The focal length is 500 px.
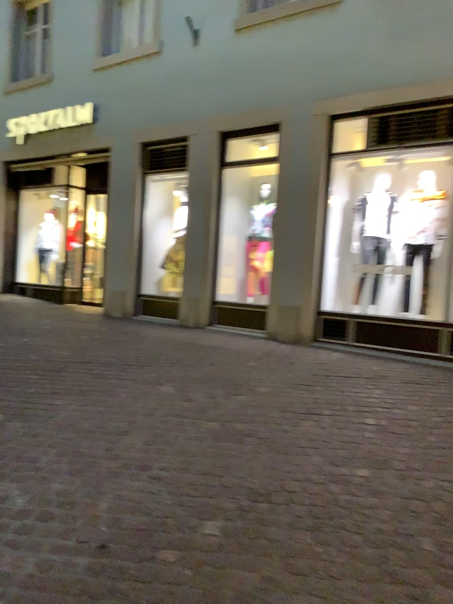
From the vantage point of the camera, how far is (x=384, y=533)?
7.21 feet

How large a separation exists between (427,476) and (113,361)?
298 centimetres

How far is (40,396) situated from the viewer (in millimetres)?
3717

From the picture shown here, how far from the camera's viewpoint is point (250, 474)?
2.69 m

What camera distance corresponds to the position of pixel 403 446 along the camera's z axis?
3.07m

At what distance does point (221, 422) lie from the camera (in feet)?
11.1

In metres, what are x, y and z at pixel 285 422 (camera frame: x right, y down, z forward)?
(0.41, 0.86, 3.40)

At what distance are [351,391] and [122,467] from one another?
2.06m

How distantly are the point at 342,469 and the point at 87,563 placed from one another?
1.44 metres

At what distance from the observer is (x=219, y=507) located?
2359 mm

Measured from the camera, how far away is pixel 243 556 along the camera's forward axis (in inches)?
79.2

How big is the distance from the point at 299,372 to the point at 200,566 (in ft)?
8.97

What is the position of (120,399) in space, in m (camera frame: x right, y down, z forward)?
(-0.79, 0.78, 3.76)

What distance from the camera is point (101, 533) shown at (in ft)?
7.00

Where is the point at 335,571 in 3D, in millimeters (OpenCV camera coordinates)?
(424, 1069, 1939)

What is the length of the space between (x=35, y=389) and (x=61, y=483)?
58.4 inches

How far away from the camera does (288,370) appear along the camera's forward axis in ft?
15.2
